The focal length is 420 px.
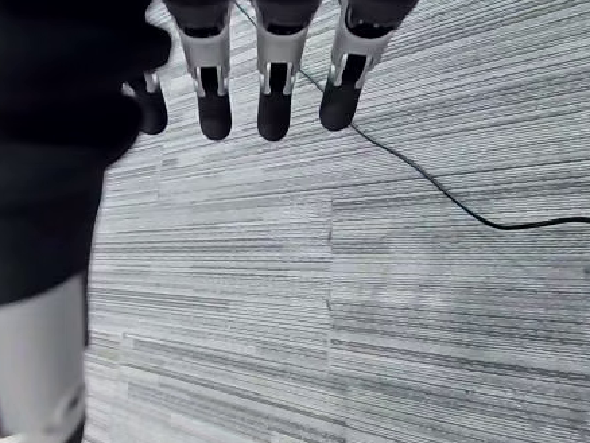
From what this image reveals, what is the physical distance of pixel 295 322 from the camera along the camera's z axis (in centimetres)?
67.7

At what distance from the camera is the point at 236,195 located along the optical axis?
782 mm

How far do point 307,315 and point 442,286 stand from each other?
209mm

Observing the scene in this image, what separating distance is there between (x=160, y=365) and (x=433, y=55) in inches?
28.89

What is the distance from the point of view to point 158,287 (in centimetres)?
86.3

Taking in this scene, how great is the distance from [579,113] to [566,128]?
0.069ft

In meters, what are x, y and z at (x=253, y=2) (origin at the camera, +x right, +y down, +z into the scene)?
(-0.012, -0.065, 0.124)

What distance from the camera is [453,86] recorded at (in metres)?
0.601

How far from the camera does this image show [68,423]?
0.080 metres

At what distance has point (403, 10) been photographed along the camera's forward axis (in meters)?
0.100

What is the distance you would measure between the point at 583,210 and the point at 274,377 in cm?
48.6

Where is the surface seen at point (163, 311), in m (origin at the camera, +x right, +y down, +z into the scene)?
(-0.269, 0.184, 0.844)

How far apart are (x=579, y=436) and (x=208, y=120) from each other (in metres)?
0.528

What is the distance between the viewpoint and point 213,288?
781mm

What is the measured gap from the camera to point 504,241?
0.541 meters

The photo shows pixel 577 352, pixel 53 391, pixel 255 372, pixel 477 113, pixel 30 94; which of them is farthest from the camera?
pixel 255 372

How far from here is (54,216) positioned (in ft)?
0.200

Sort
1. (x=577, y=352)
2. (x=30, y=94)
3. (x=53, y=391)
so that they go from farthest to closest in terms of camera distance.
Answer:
(x=577, y=352)
(x=53, y=391)
(x=30, y=94)

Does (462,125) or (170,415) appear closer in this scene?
(462,125)

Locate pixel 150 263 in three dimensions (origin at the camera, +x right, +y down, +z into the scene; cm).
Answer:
(-31.1, 9.0, 88.6)

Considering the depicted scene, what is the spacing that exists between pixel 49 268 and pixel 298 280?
2.059 ft

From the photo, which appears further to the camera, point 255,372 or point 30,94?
point 255,372

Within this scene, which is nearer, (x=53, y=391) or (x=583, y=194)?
(x=53, y=391)
